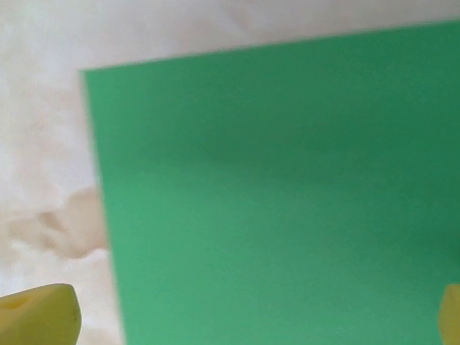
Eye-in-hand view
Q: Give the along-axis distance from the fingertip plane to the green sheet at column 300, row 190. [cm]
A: Around 3.3 cm.
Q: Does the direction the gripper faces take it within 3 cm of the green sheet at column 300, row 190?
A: Yes.
